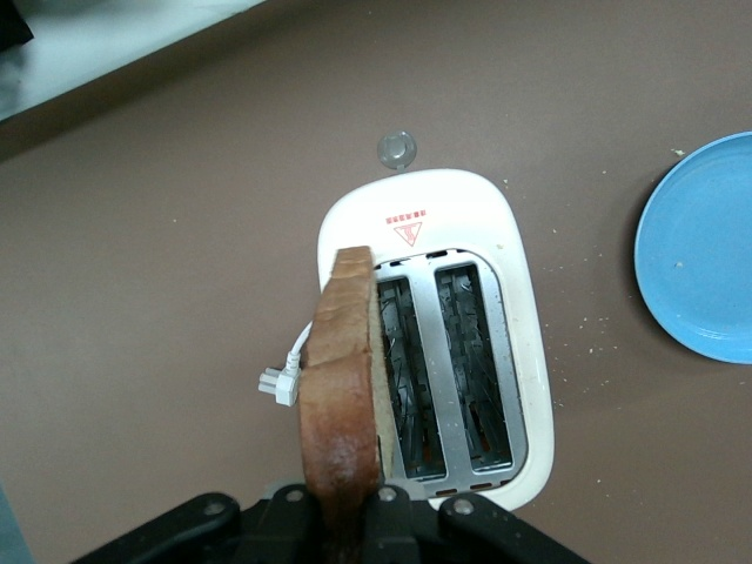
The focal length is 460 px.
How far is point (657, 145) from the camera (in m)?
0.406
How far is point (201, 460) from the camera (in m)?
0.464
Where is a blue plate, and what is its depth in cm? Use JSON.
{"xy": [693, 249], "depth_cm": 40.4}
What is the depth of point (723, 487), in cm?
42.5
